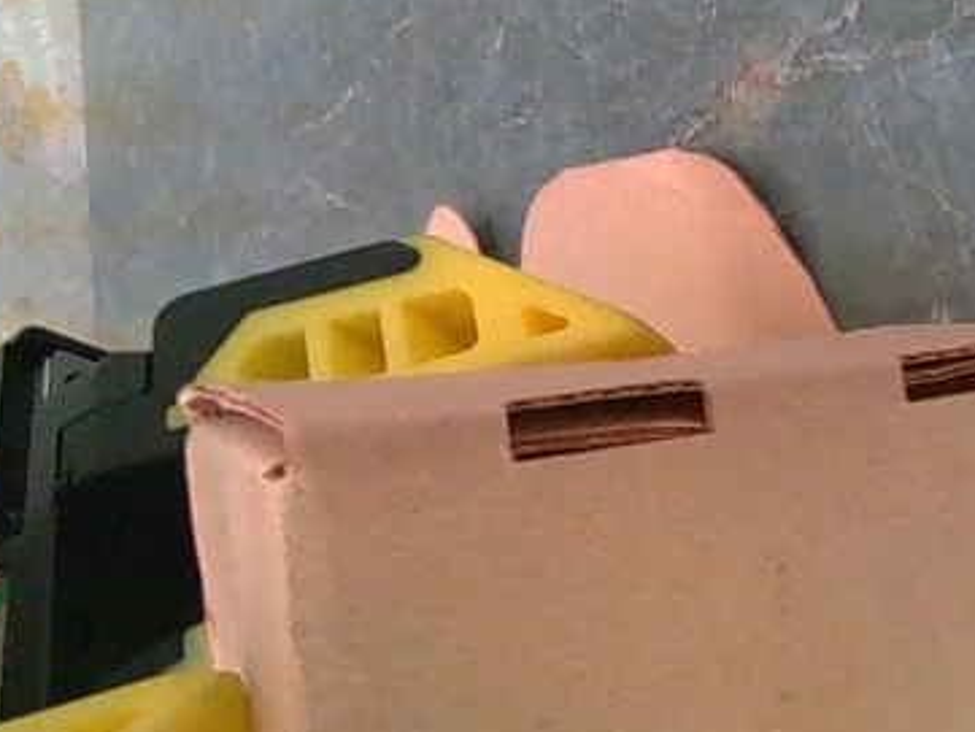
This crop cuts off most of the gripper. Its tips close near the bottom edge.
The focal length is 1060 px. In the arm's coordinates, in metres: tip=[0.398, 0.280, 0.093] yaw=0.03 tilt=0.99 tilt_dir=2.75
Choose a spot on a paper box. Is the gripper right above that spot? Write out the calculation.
Paper box: at (622, 657)
Spot straight below the gripper: (735, 668)
Offset right in the picture ≈ 0.001 m
Offset up in the picture ≈ 0.005 m
Picture right, in the arm's axes = (cos(yaw), sin(yaw)) = (cos(0.03), sin(0.03)) = (1.000, 0.030)
Picture up, in the arm's axes = (-sin(yaw), cos(yaw)) = (-0.030, 1.000)
Move = offset right × picture right + offset up × picture up = 0.001 × (1.000, 0.030) + 0.005 × (-0.030, 1.000) = (0.001, 0.005) m
Goal = tip + move = (0.398, 0.280) + (0.001, 0.005) = (0.399, 0.285) m
Distance to move = √(0.001² + 0.005²) = 0.005 m
Lined up (within 0.02 m)? 0.005 < 0.02, so yes
